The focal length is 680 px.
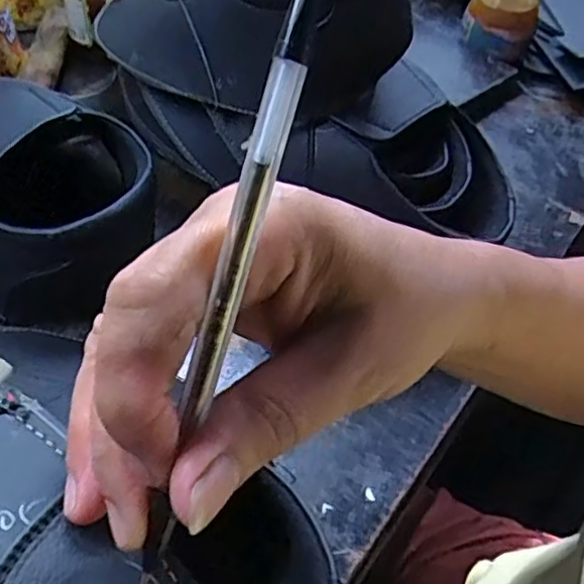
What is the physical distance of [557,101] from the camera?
667 mm

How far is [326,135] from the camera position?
0.433 metres

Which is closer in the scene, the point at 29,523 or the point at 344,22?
the point at 29,523

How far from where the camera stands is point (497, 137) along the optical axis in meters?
0.623

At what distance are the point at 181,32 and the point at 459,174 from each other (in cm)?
21.0

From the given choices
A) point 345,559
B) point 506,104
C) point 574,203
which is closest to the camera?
point 345,559

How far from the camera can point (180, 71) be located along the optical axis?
44.8 centimetres

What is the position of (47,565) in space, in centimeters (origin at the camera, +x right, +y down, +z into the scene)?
(-6.0, 6.7, 16.7)

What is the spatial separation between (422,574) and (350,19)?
38.2 centimetres

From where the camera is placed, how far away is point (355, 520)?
38.7 cm

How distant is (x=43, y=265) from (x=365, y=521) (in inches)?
9.44

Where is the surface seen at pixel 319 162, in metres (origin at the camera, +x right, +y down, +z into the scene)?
(0.018, -0.083, 0.435)

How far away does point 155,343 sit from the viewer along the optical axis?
0.142m

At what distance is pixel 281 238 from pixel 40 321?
327 mm

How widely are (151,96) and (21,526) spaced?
379mm

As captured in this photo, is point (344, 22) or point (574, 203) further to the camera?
point (574, 203)

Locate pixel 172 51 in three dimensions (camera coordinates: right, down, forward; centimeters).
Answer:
(-8.0, -16.2, 45.0)

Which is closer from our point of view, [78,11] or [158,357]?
[158,357]

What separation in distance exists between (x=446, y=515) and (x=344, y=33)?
1.223 feet

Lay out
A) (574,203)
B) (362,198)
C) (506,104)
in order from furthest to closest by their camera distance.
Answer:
1. (506,104)
2. (574,203)
3. (362,198)

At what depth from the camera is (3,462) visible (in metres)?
0.188

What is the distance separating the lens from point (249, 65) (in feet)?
1.361

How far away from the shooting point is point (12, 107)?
0.469 m
